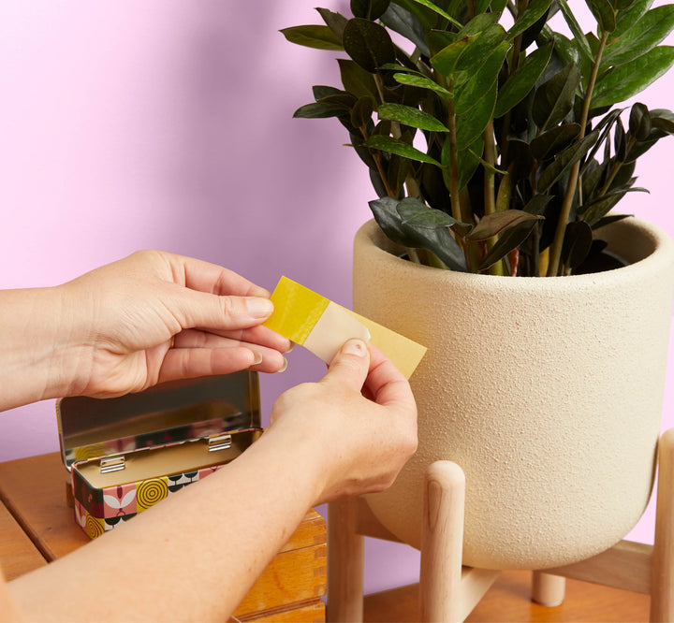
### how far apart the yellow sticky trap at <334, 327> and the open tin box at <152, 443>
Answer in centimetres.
about 17.0 centimetres

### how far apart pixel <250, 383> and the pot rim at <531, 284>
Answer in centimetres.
about 24.4 centimetres

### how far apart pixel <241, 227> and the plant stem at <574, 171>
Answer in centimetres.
about 31.2 centimetres

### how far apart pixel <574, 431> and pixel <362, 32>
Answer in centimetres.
about 31.0 centimetres

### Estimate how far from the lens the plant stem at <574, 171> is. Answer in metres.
about 0.867 metres

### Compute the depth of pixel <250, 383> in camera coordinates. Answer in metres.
about 0.932 metres

